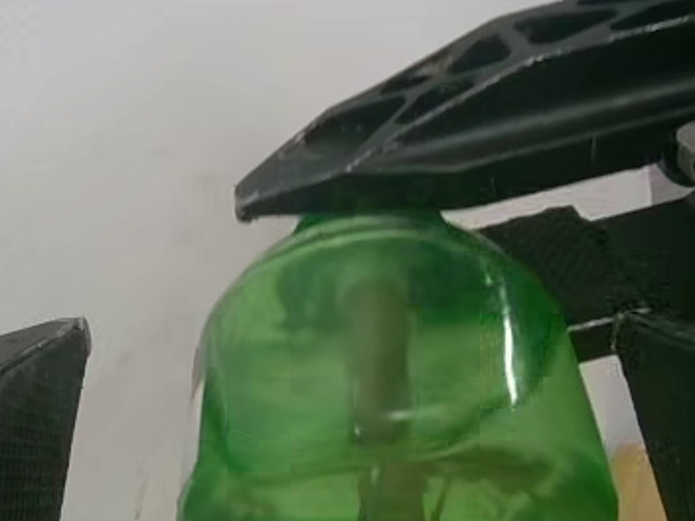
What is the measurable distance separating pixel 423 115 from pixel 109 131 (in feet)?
0.39

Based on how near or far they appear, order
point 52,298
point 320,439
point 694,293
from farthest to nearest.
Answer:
point 52,298, point 694,293, point 320,439

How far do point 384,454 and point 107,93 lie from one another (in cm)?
14.2

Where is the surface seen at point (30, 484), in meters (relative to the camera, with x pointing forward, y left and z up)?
(0.078, 0.033, -0.023)

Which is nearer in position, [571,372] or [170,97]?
[571,372]

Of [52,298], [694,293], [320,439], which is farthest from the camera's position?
[52,298]

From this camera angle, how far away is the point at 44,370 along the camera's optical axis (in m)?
0.08

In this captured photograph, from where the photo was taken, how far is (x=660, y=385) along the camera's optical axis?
9.1 cm

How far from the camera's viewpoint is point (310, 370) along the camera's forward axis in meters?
0.08

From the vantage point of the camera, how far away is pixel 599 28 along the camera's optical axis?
0.09 metres

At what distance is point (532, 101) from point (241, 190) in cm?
3.7

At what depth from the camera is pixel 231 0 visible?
0.740 ft

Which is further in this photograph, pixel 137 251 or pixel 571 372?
pixel 137 251

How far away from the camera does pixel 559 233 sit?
0.418 feet

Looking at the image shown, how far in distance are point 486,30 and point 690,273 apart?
1.91 inches

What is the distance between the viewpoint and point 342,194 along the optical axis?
0.10m

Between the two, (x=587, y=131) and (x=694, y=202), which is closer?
(x=587, y=131)

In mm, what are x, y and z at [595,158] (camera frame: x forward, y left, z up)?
(93, -28, 12)

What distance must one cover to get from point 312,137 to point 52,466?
52 mm

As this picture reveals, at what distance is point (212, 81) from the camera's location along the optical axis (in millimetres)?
219

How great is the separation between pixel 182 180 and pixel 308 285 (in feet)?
0.42

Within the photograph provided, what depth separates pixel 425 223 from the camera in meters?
0.09

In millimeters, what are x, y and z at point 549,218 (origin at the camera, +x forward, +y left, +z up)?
(131, -33, 7)
